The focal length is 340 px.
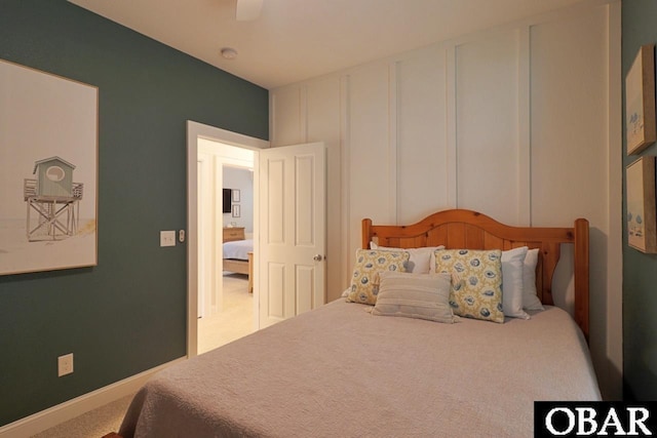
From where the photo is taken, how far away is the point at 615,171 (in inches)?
85.2

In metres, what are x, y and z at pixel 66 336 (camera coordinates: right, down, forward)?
(-1.69, 0.76, 2.19)

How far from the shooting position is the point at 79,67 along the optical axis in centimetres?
224

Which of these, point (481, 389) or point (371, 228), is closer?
point (481, 389)

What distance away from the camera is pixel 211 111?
3119 mm

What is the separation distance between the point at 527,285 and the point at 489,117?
1.26 metres

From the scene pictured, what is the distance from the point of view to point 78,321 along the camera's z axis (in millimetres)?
2246

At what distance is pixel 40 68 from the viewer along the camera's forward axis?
6.75 feet

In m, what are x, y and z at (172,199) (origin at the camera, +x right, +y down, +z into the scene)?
(-1.29, -0.16, 2.82)

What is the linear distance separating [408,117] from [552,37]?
3.64 ft

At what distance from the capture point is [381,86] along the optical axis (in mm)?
3055

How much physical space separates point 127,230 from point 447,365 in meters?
2.33

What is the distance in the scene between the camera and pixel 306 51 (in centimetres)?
288

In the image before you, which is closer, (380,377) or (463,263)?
(380,377)

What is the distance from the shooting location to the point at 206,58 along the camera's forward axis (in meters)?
2.99

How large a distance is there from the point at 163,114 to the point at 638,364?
354 centimetres

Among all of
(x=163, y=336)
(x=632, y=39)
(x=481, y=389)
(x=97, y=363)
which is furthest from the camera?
(x=163, y=336)

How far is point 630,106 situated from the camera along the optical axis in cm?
181

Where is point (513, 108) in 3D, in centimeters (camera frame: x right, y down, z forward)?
(135, -81, 247)

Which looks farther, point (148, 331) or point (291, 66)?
point (291, 66)

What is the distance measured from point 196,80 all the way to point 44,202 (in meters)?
1.55

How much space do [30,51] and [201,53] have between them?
1.20 metres

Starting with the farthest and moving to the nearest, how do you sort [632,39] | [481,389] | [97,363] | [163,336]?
[163,336] → [97,363] → [632,39] → [481,389]
